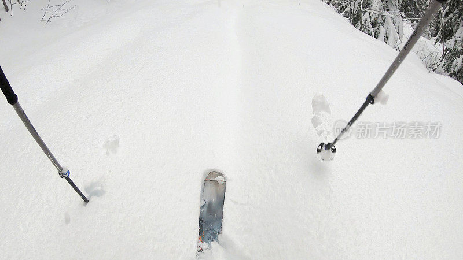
(1) 10 feet — is the spot at pixel [223, 127] closer than that to the camera?
A: No
B: Yes
Solution: B
(2) Please report the distance between the lens and the spot at pixel [153, 92].
A: 5.9 feet
B: 9.3 feet
C: 3.8 feet
D: 14.5 feet
Solution: A
(3) Say which is nearer to the lens: the spot at pixel [103, 98] or the gray ski.
A: the gray ski
B: the spot at pixel [103, 98]
Solution: A
(4) Work out how far the spot at pixel [125, 134] is from the camera's viewpoint.
A: 2.8 feet
B: 8.8 feet
C: 5.0 feet
Solution: C
(5) I'd like to know the distance between the gray ski at pixel [211, 209] and the spot at pixel [125, 134].
A: 3.8 feet
B: 2.2 feet
Solution: B
(6) Q: distance between the spot at pixel [223, 127] and the spot at pixel [103, 98]?
A: 1.9 feet
B: 2.7 feet
Solution: B
